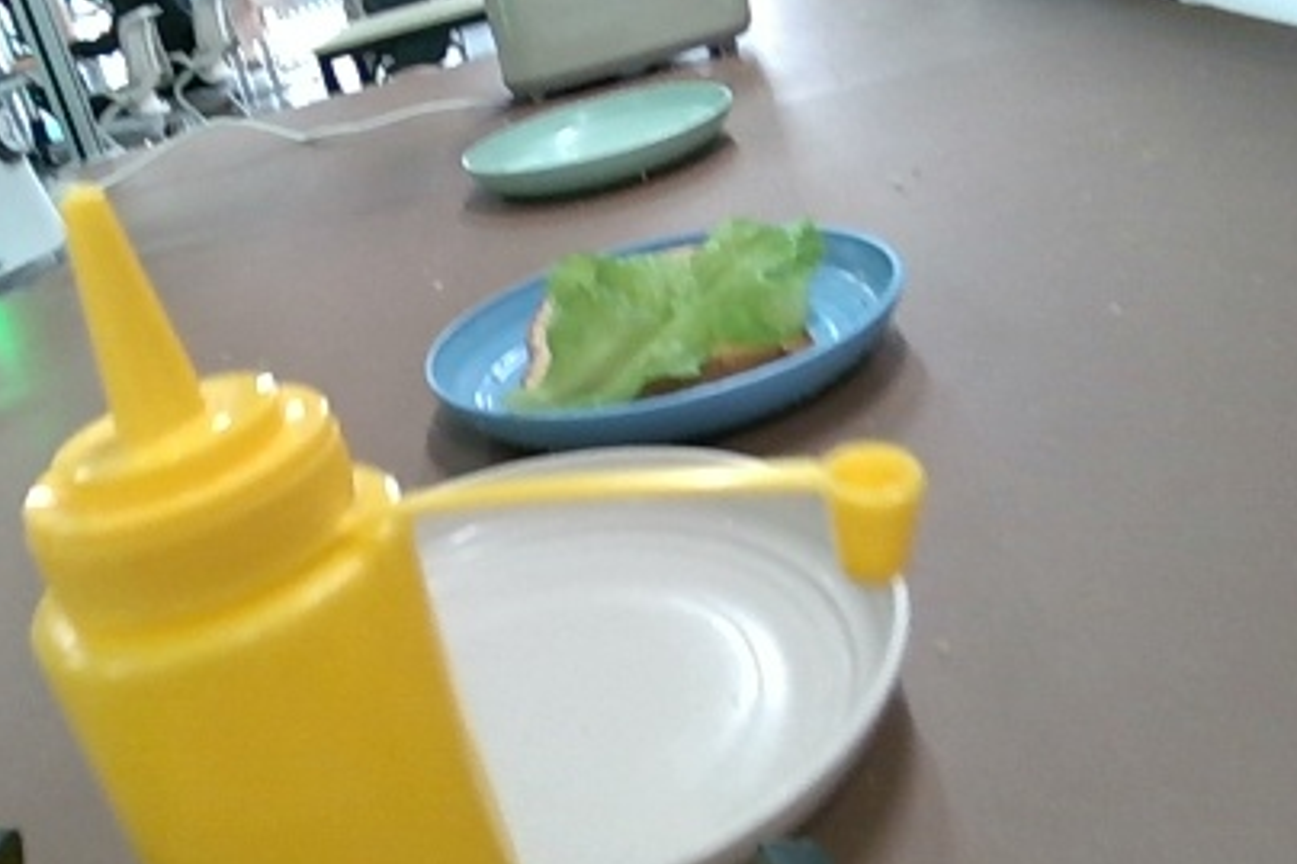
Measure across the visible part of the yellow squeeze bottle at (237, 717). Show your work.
Actual size ≈ 4.2 cm
Endpoints: (93, 765), (441, 651)
Size in the image = sqrt((441 - 93)^2 + (765 - 651)^2) = 366 px
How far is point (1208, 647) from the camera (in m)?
0.285
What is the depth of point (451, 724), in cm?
14.8
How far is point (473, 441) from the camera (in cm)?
50.4
